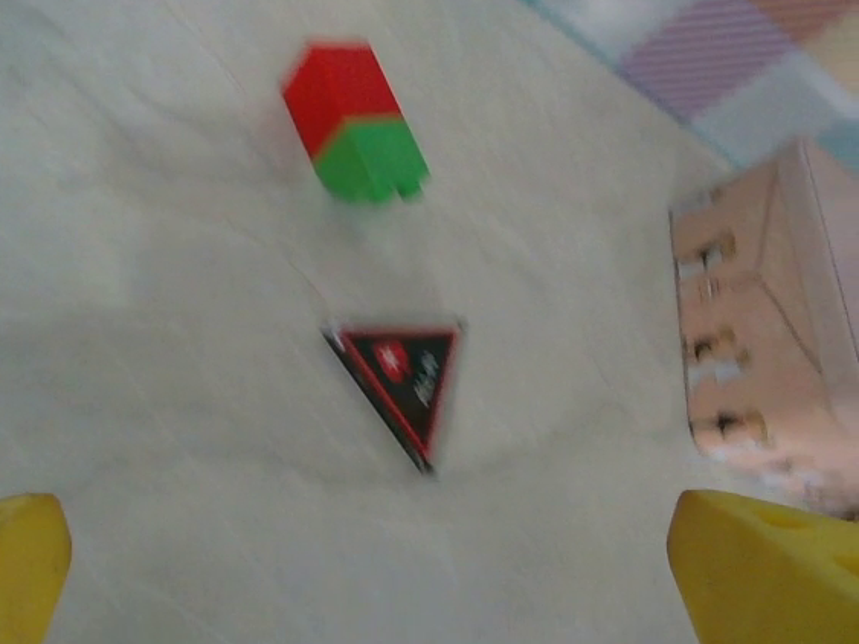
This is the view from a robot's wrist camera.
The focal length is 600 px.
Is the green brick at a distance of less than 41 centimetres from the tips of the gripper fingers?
Yes.

